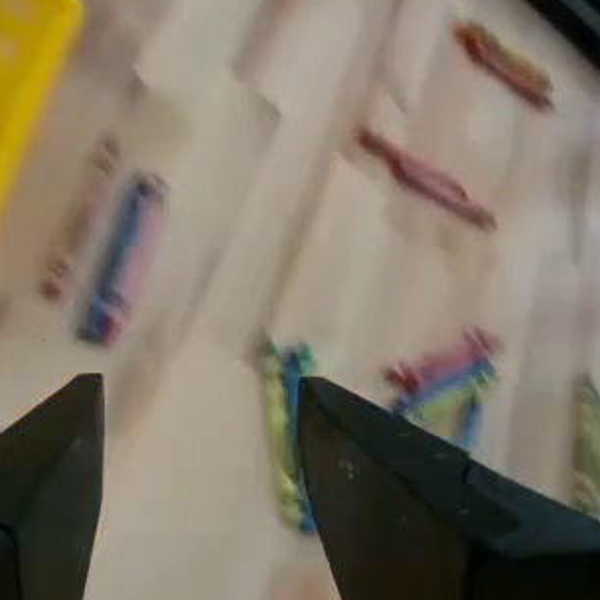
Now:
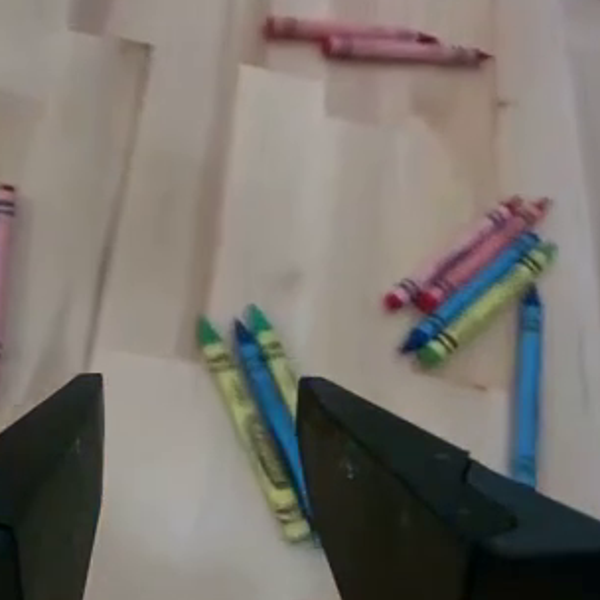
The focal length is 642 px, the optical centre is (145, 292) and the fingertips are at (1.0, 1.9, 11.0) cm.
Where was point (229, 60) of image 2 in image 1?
[330, 148]
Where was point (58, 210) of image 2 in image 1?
[186, 213]
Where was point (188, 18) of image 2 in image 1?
[309, 101]
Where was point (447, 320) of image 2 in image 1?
[420, 400]
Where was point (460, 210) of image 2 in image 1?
[447, 324]
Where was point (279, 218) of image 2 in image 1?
[333, 282]
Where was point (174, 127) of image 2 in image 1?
[281, 183]
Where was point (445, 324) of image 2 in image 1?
[418, 402]
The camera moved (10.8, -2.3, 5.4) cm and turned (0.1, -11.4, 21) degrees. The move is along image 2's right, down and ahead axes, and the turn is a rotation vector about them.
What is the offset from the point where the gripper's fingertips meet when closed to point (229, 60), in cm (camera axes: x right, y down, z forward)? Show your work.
Match in image 1: (330, 148)
Lens distortion: small
Without the rotation = (330, 148) rotated by (-0.1, 11.4, -21) degrees = (404, 54)
Disparity in x = 404 − 229 = 175 px
Pixels from centre = 404 − 145 = 259 px
Depth = (focal length × move right − pixels from centre × move ahead) ÷ disparity = (642 × 10.8 − 259 × 5.4) ÷ 175 = (6933.6 − 1398.6) ÷ 175 = 5535 ÷ 175 = 31.6 cm
Right of the camera = (x − centre x) × depth ÷ focal length = (229 − 145) × 31.6 ÷ 642 = 4.1 cm
Down from the camera = (y − centre y) × depth ÷ focal length = (60 − 292) × 31.6 ÷ 642 = -11.4 cm
From the fingertips = (right, down, depth) − fingertips = (4.1, -11.4, 31.6) − (1.0, 1.9, 11.0) = (3.1, -13.3, 20.6) cm
Is that point where the fingertips would close? no
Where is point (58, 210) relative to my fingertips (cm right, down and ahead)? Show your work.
Match in image 1: (186, 213)
Lens distortion: small
Without the rotation = (186, 213) rotated by (-0.1, 11.4, -21) degrees = (282, 179)
Disparity in x = 282 − 58 = 224 px
Pixels from centre = 282 − 145 = 137 px
Depth = (focal length × move right − pixels from centre × move ahead) ÷ disparity = (642 × 10.8 − 137 × 5.4) ÷ 224 = (6933.6 − 739.8) ÷ 224 = 6193.8 ÷ 224 = 27.7 cm
Right of the camera = (x − centre x) × depth ÷ focal length = (58 − 145) × 27.7 ÷ 642 = -3.8 cm
Down from the camera = (y − centre y) × depth ÷ focal length = (210 − 292) × 27.7 ÷ 642 = -3.5 cm
From the fingertips = (right, down, depth) − fingertips = (-3.8, -3.5, 27.7) − (1.0, 1.9, 11.0) = (-4.8, -5.4, 16.7) cm
Is that point where the fingertips would close? no
